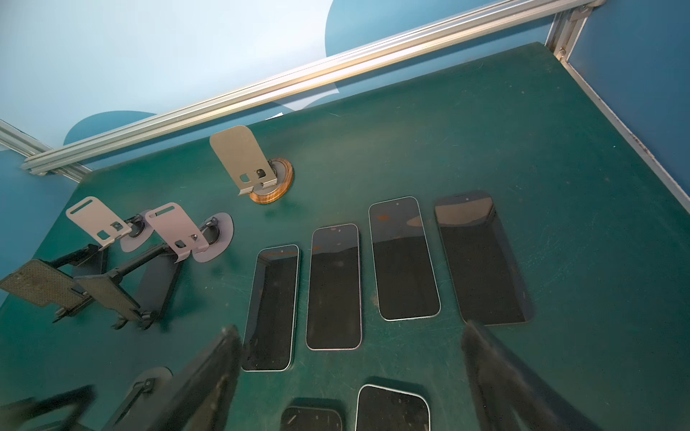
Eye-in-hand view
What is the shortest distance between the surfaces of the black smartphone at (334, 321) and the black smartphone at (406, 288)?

1.7 cm

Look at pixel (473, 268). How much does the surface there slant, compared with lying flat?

1 deg

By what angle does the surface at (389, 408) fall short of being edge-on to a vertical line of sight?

89 deg

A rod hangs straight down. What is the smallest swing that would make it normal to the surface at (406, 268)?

2 deg

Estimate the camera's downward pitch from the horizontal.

57 deg

